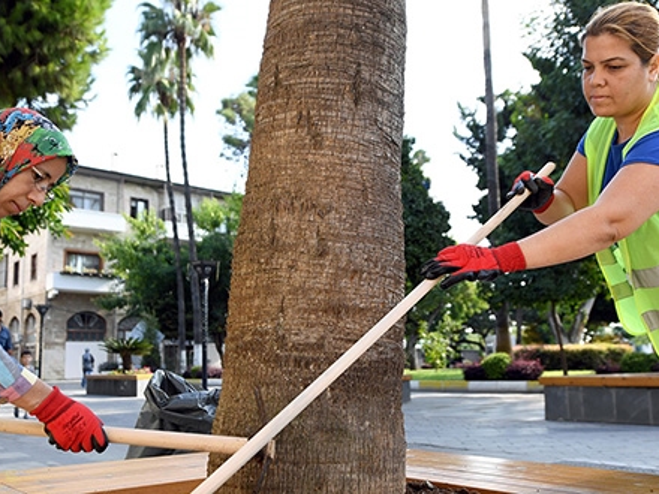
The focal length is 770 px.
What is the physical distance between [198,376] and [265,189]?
78.3ft

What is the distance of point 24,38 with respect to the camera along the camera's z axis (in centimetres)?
1086

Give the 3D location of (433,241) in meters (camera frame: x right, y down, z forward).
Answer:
(2.30, -0.12, 17.25)

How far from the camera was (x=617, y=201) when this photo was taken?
6.81 ft

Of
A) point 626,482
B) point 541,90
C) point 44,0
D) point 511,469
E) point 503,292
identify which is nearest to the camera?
point 626,482

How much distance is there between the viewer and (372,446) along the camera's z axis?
7.47ft

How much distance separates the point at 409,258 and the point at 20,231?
8187mm

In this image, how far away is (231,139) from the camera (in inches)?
1549

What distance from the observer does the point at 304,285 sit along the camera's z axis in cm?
230

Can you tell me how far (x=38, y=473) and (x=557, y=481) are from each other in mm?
1966

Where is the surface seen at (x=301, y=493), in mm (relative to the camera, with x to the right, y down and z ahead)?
(-79, 699, 2176)

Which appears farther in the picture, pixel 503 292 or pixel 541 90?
pixel 503 292

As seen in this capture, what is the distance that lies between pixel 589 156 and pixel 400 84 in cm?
69

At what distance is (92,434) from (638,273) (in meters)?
1.68

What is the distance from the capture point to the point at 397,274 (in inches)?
97.2

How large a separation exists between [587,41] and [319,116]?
83 centimetres

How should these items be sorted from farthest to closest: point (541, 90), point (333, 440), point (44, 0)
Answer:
point (541, 90), point (44, 0), point (333, 440)

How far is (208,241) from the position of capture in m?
30.5

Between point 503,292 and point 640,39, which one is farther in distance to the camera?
point 503,292

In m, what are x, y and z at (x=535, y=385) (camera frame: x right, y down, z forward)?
(5.28, 3.56, 20.18)

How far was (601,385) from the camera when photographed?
10.5 m

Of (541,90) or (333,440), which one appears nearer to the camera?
(333,440)

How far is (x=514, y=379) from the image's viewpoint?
2092 cm
